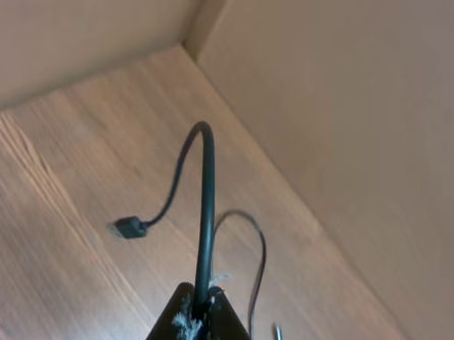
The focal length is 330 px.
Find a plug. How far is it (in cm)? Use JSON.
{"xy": [127, 228], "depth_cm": 54.6}
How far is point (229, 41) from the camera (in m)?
0.636
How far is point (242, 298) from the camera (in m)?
0.573
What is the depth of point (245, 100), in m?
0.677
